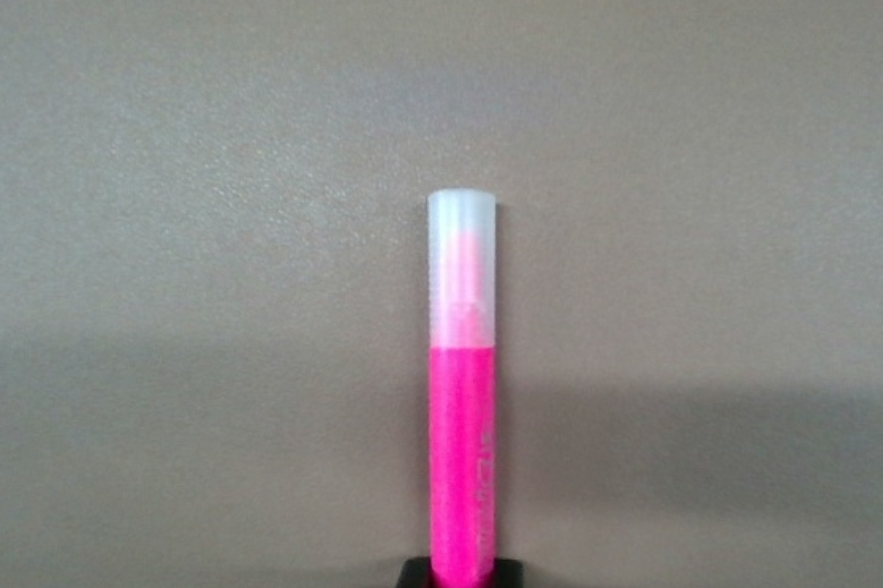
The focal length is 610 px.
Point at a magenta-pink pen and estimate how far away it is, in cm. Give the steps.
Position in the image: (462, 214)
Opposite edges: (431, 463), (492, 463)
Apparent size = 492 - 431 = 61 px
Physical size ≈ 1.4 cm
Distance from the camera = focal length × physical size / apparent size = 610 × 1.4 / 61 = 14.0 cm
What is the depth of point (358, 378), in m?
0.152
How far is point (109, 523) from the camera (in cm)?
15.7
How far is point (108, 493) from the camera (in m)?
0.156
